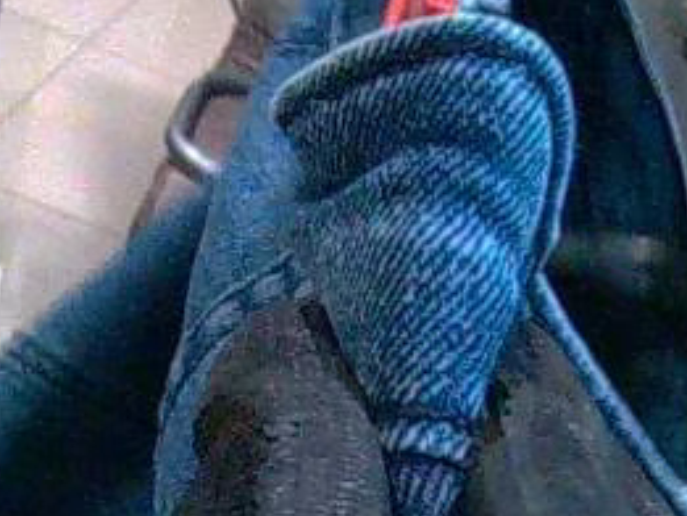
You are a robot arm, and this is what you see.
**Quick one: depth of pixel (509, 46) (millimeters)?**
78 mm or so.

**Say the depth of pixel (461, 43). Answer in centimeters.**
About 7.8 cm from the camera.

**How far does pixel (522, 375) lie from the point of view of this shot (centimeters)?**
Its depth is about 7.4 cm.

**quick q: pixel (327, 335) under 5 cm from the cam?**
No

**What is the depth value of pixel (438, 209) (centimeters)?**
Maybe 7.4 cm.

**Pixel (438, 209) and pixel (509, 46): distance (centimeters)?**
It's about 1.4 cm.

